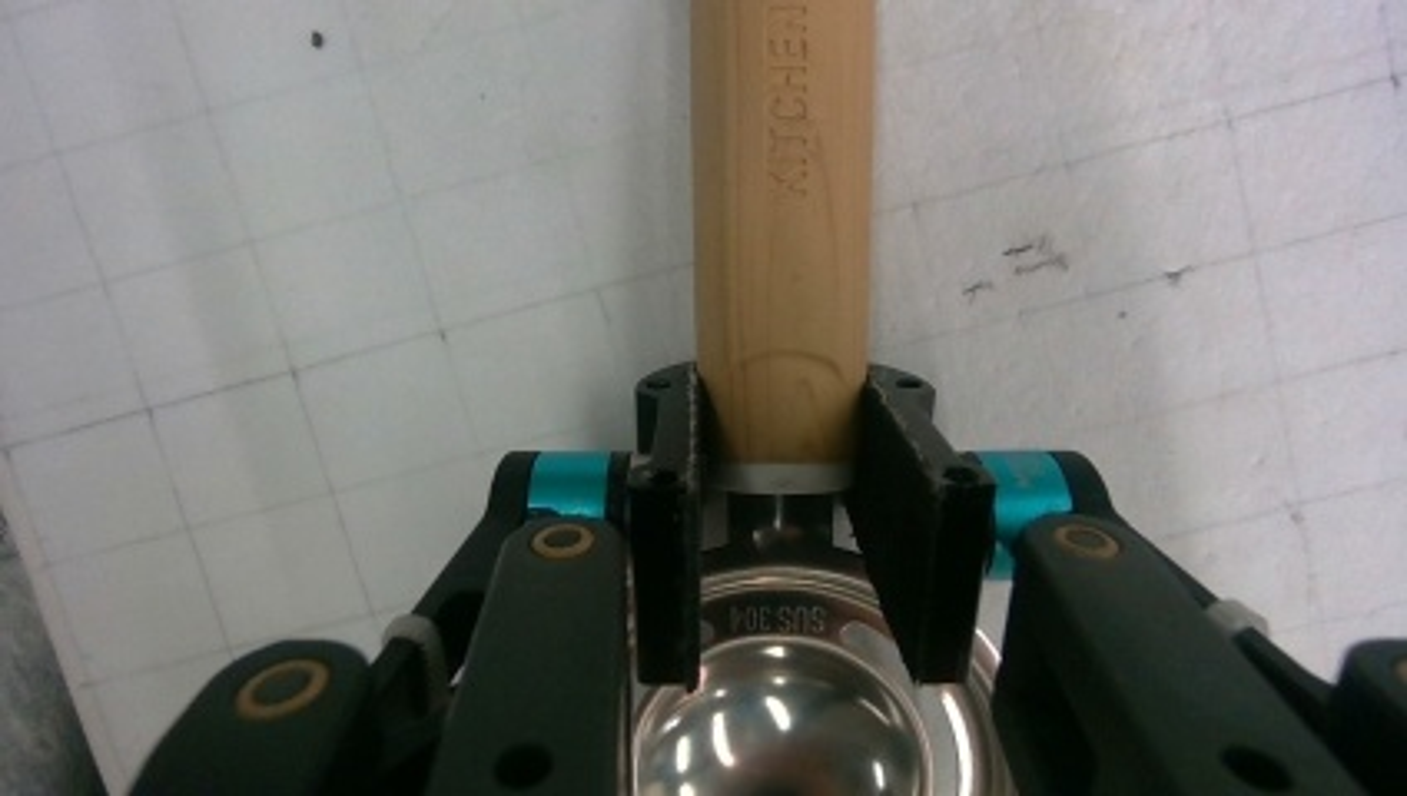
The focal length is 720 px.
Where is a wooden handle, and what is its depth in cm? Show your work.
Position in the image: (784, 51)
Edge pixels: (695, 245), (867, 245)
Apparent size = 867 - 695 = 172 px
Real size ≈ 2.1 cm
Depth = focal length × real size / apparent size = 720 × 2.1 / 172 = 8.8 cm
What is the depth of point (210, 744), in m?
0.049
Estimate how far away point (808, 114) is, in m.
0.082
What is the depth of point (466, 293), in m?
0.107
